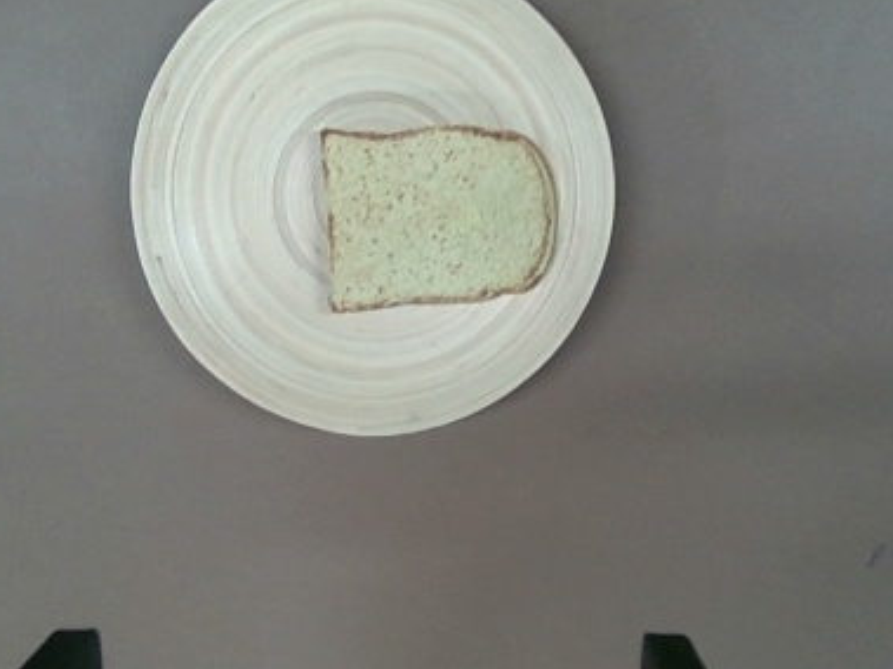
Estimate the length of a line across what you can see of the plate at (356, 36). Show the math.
Actual size ≈ 30.1 cm
Edges: (155, 81), (587, 297)
Size in pixels = √((587 - 155)² + (297 - 81)²) = 483 px
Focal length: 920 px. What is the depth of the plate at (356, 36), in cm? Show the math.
Distance = focal length × actual size / size in pixels = 920 × 30.1 / 483 = 57.3 cm
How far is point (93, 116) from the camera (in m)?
0.61
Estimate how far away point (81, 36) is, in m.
0.60
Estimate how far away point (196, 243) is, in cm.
59.6
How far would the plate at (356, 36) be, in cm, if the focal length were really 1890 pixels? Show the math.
Distance = focal length × actual size / size in pixels = 1890 × 30.1 / 483 = 117.8 cm
